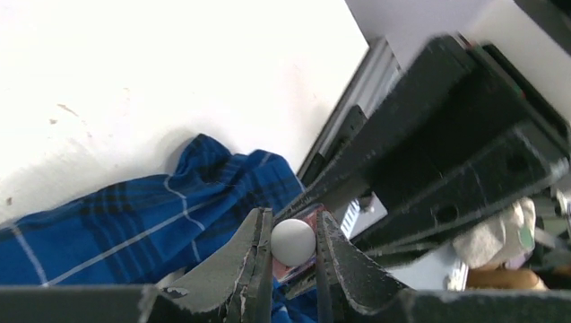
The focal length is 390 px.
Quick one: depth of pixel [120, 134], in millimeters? Close to 352 millimeters.
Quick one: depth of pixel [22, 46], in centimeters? I'd say 30.6 centimeters.
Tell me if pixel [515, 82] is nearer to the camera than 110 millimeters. Nope.
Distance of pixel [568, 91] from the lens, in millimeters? I'd estimate 138 millimeters.
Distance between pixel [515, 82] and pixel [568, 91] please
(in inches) Looks like 0.7 inches.
